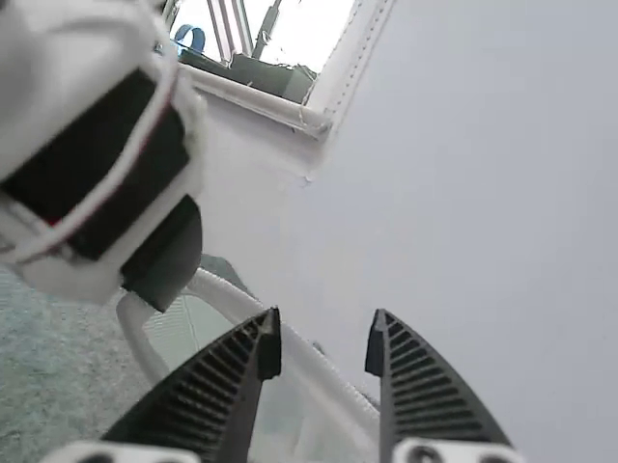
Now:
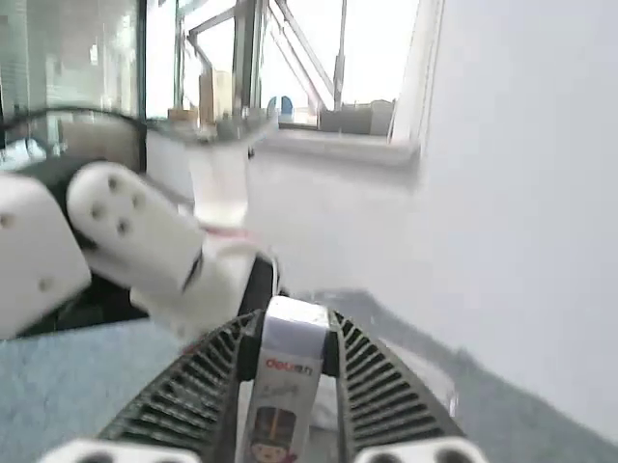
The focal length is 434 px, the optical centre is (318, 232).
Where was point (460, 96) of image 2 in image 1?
[390, 84]
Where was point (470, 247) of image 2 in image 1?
[352, 244]
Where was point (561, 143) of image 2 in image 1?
[475, 161]
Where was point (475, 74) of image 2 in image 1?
[413, 66]
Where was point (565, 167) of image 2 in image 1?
[472, 187]
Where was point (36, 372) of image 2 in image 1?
out of view
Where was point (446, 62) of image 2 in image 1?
[388, 43]
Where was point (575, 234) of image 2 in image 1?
[461, 257]
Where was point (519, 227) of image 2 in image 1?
[407, 235]
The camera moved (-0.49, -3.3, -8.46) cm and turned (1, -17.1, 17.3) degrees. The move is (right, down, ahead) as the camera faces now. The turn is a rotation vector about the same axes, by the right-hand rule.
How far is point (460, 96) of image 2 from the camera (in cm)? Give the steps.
In image 1: (390, 84)
Lens distortion: small
Corrected for the turn = (390, 84) rotated by (-1, 17.1, -17.3) degrees = (479, 44)
Disparity in y = 44 - 96 = -52 px
Pixels from centre = 44 - 232 = -188 px
Depth = (focal length × move down - pixels from centre × move ahead) / disparity = (434 × (-3.3) - (-188) × (-8.46)) / (-52) = (-1432.2 - 1590.48) / (-52) = -3022.68 / (-52) = 58.1 cm
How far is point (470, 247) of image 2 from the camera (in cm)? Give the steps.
In image 1: (352, 244)
Lens distortion: small
Corrected for the turn = (352, 244) rotated by (-1, 17.1, -17.3) degrees = (491, 221)
Disparity in y = 221 - 247 = -26 px
Pixels from centre = 221 - 232 = -11 px
Depth = (focal length × move down - pixels from centre × move ahead) / disparity = (434 × (-3.3) - (-11) × (-8.46)) / (-26) = (-1432.2 - 93.06) / (-26) = -1525.26 / (-26) = 58.7 cm
